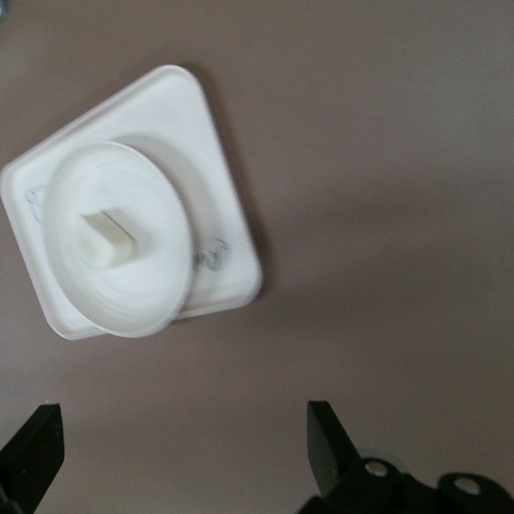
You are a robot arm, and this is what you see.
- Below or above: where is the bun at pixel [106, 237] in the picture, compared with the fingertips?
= Above.
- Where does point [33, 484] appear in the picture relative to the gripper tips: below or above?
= Below.
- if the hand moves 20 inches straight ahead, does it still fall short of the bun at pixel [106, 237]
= No.
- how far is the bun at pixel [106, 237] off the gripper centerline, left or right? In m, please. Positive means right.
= -0.089
